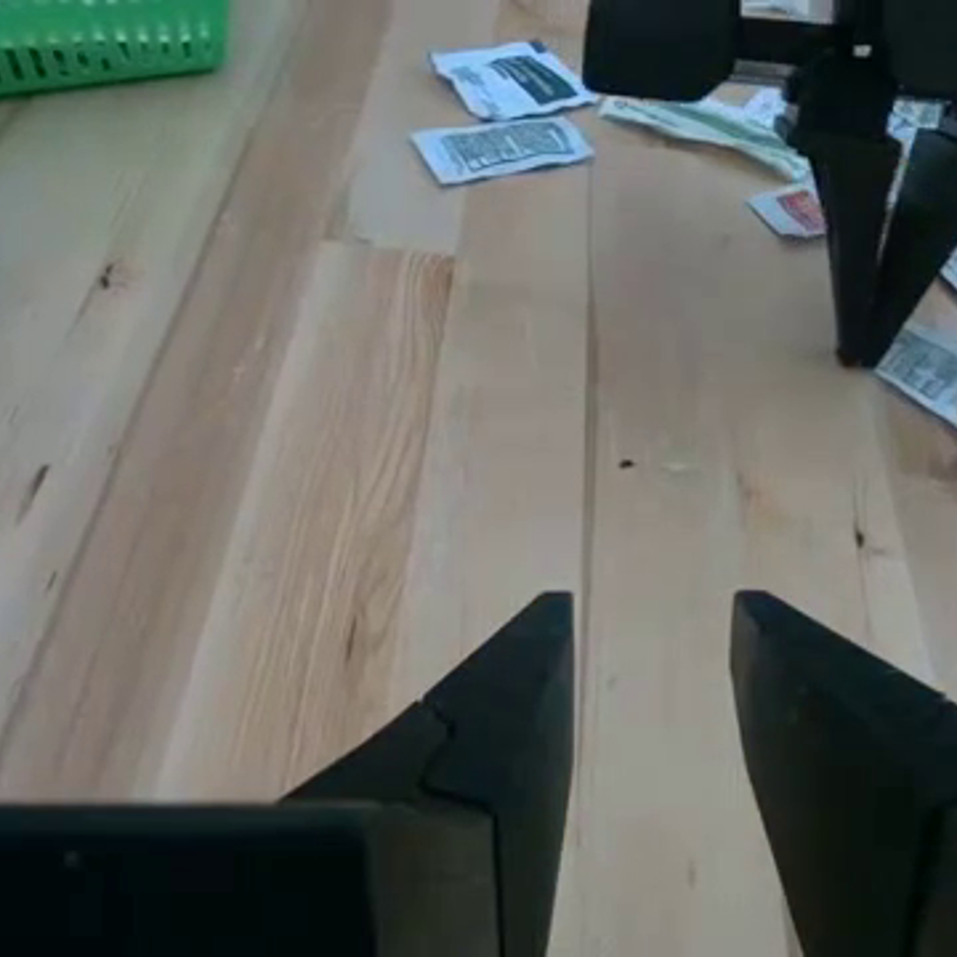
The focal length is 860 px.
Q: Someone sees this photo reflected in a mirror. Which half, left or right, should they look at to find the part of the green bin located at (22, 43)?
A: right
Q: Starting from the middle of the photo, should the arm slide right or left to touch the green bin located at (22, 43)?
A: left
